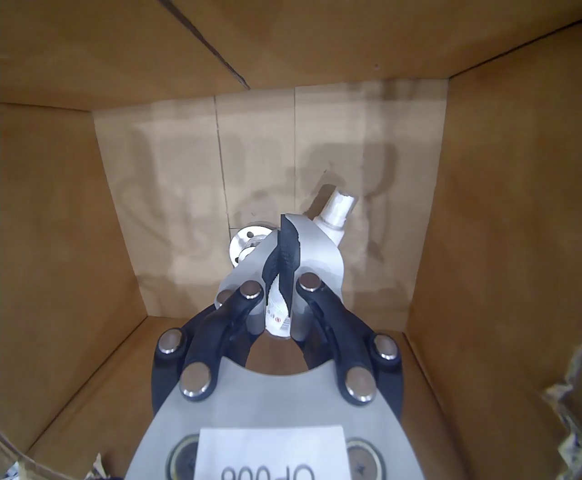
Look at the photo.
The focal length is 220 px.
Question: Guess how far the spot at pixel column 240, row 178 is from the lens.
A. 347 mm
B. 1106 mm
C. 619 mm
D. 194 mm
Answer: D

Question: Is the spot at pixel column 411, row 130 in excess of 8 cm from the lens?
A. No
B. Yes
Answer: B

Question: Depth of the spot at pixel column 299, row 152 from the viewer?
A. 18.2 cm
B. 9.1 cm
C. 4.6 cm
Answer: A

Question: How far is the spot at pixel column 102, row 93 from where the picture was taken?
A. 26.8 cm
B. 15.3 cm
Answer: B

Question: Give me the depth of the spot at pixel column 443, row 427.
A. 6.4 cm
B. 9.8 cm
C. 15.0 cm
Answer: C

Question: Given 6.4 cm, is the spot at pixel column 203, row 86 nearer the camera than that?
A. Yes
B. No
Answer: B

